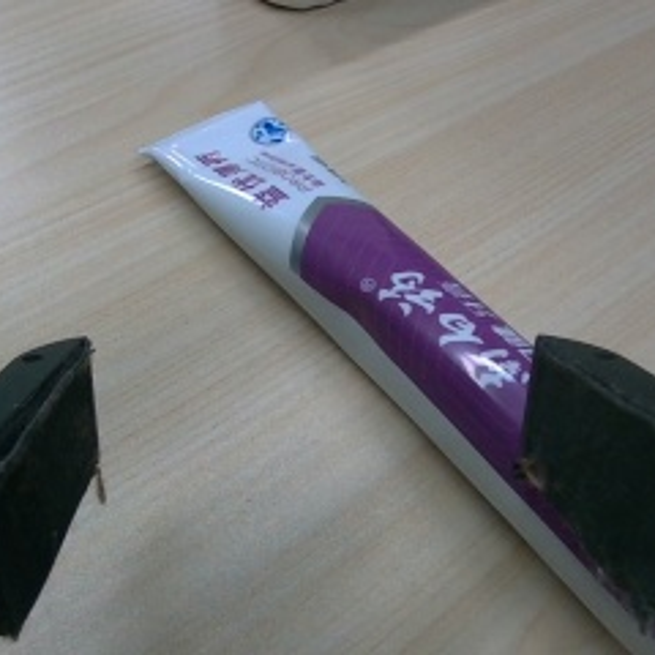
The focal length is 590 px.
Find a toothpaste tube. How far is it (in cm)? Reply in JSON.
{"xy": [402, 317], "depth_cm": 12.8}
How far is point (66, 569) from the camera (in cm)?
12.0
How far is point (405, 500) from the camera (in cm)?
13.0
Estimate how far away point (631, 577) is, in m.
0.071
